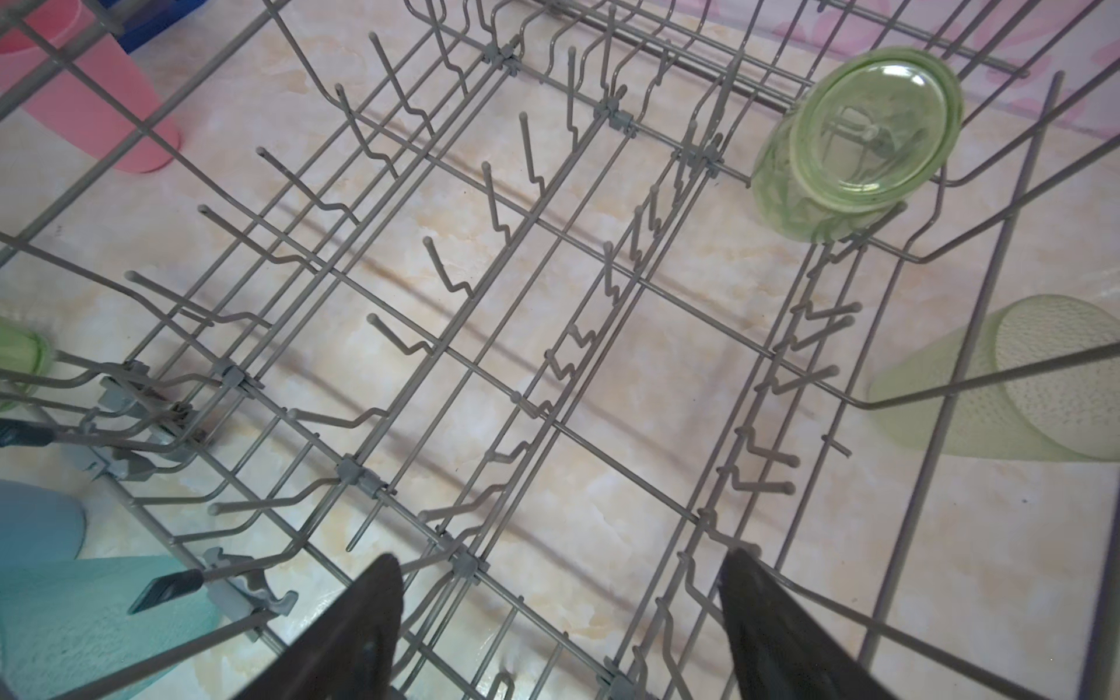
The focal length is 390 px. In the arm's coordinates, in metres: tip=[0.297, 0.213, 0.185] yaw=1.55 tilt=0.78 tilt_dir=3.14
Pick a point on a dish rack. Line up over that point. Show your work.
Dish rack: at (130, 443)
Spot straight below the gripper: (559, 521)
Gap right in the image ≈ -0.232 m
Gap up in the image ≈ 0.043 m
Image right, in the arm's axes = (cos(yaw), sin(yaw)) = (cos(1.55), sin(1.55)) = (0.021, 1.000)
Image up, in the arm's axes = (-sin(yaw), cos(yaw)) = (-1.000, 0.021)
Move = gap right * image right + gap up * image up = -0.232 * (0.021, 1.000) + 0.043 * (-1.000, 0.021) = (-0.048, -0.231) m
Goal = tip + move = (0.297, 0.213) + (-0.048, -0.231) = (0.249, -0.018) m
Length of the move = sqrt((-0.048)^2 + (-0.231)^2) = 0.236 m
Lined up before moving (within 0.02 m)? 0.236 >= 0.02, so no
